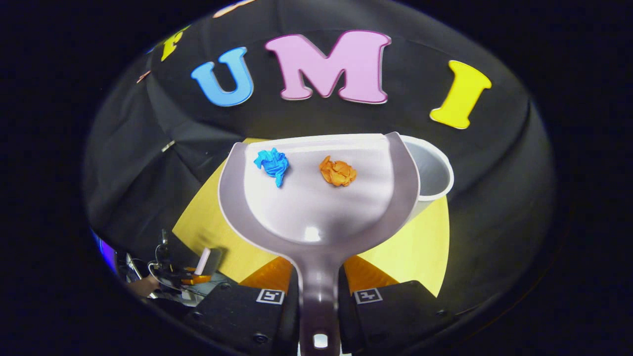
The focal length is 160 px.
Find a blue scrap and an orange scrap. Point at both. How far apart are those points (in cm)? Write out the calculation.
Blue scrap: at (272, 163), depth ≈ 17.6 cm
Orange scrap: at (338, 171), depth ≈ 16.6 cm
Difference across the image ≈ 7.5 cm
Depth difference = 17.6 - 16.6 = 1.0 cm
Straight-line distance = √(difference across the image² + depth difference²) = √(7.5² + 1.0²) = 7.6 cm
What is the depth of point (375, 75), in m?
0.289
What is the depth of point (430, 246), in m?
0.295
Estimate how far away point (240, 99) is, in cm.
40.8
